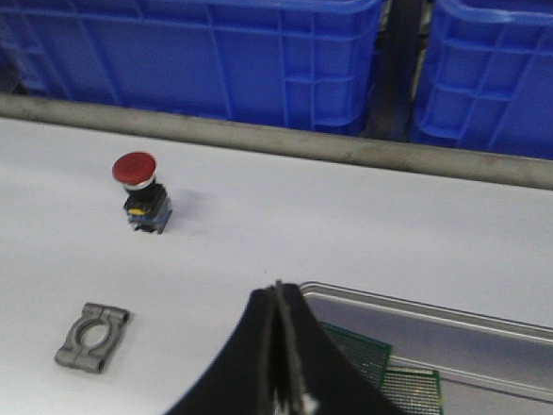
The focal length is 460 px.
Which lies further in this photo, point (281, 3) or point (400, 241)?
point (400, 241)

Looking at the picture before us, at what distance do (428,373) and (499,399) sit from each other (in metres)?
0.048

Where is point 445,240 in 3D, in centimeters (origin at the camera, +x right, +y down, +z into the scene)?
(15.1, 2.9, 41.8)

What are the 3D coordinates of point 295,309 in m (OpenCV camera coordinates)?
(0.004, 0.022, 0.099)

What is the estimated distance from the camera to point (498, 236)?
1.368 ft

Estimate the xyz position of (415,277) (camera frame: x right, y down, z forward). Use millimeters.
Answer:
(118, 59, 394)

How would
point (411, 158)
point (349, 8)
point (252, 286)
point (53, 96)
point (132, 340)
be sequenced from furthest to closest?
1. point (53, 96)
2. point (411, 158)
3. point (252, 286)
4. point (132, 340)
5. point (349, 8)

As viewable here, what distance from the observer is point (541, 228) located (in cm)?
41.9

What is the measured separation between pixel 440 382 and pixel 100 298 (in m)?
0.279

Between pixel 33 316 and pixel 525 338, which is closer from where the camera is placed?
pixel 525 338

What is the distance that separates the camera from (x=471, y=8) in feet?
1.087

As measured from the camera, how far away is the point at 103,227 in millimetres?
451

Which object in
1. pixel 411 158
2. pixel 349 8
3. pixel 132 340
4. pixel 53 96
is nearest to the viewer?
pixel 349 8

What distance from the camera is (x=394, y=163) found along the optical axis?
1.560 ft

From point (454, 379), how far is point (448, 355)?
0.018 metres

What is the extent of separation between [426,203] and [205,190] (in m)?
0.220

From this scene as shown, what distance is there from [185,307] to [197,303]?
1.1 cm

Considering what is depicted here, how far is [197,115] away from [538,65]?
1.068ft

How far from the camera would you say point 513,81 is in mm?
371

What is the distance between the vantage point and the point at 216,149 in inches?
20.24

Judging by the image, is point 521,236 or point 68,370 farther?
point 521,236

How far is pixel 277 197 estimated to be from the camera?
46.3 cm

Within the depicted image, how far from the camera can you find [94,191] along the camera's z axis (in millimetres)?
482
